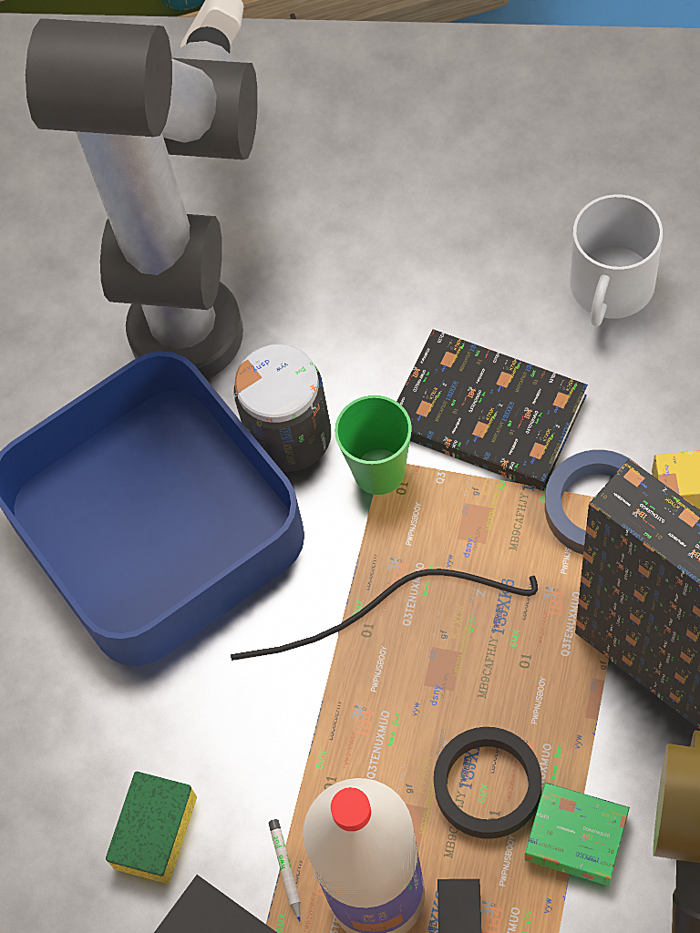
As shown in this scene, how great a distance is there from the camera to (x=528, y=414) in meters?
1.775

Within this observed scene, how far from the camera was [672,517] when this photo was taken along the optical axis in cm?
140.9

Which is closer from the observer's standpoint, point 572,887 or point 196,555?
point 572,887

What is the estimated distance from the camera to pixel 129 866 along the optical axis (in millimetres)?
1593

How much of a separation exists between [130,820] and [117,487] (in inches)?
14.23

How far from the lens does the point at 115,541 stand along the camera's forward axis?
177.4cm

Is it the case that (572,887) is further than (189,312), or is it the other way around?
(189,312)

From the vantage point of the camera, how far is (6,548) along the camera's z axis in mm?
1784

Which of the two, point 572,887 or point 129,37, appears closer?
point 129,37

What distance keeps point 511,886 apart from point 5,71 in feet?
3.641

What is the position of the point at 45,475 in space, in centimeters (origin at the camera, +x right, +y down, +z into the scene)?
(-31.6, 0.9, 181.3)

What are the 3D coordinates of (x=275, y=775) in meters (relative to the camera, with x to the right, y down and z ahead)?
(-0.070, 0.294, 1.658)

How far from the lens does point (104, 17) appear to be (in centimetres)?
207.5

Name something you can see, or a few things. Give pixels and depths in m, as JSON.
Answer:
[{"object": "book", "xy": [490, 408], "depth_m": 1.781}, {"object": "mug", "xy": [615, 244], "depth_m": 1.873}]

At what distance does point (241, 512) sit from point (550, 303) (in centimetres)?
39.9

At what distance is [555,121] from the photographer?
195.8 centimetres

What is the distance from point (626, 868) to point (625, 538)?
35.6 centimetres

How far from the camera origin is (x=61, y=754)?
168.4cm
